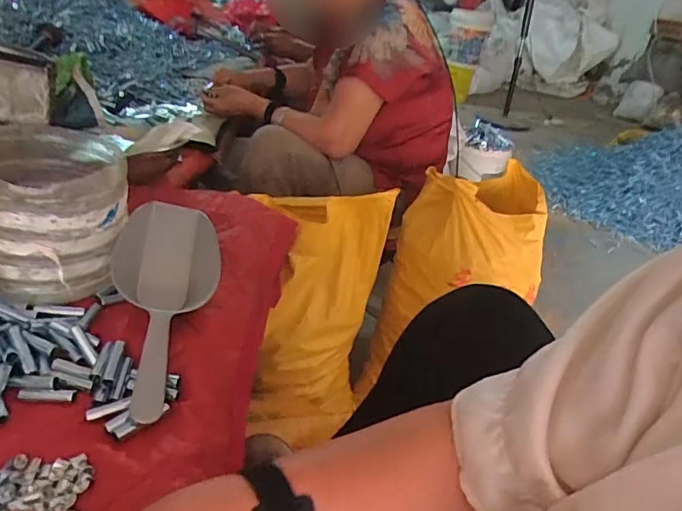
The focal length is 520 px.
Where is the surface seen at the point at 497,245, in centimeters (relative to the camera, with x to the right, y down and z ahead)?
(27.0, -1.7, 88.0)

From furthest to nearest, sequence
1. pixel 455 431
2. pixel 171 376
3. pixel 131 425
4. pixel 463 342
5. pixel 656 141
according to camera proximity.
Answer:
pixel 656 141 > pixel 463 342 > pixel 171 376 > pixel 131 425 > pixel 455 431

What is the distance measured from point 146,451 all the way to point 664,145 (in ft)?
7.987

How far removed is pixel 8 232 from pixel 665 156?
2377 millimetres

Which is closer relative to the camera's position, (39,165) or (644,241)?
(39,165)

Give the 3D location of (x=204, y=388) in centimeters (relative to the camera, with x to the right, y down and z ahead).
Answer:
(-12.7, 12.5, 48.8)

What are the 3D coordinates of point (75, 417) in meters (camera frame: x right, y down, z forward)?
(-0.221, 0.135, 0.438)

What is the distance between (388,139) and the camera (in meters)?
1.148

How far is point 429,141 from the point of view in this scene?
123.7 centimetres

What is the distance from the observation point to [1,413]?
434 mm

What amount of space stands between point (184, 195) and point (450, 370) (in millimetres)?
456

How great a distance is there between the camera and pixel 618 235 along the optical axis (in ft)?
6.634

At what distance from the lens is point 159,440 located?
1.389 feet

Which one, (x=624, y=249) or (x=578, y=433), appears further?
(x=624, y=249)

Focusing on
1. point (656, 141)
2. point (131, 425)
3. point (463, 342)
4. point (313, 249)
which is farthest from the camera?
point (656, 141)

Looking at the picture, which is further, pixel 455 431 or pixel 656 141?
pixel 656 141

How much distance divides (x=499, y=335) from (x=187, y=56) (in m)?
1.134

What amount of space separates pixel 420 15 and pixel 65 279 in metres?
0.858

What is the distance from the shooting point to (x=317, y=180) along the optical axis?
1044 mm

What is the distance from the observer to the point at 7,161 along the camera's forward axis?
543 millimetres

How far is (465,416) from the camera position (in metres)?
0.327

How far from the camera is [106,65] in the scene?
3.741ft

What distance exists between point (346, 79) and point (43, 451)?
30.54 inches
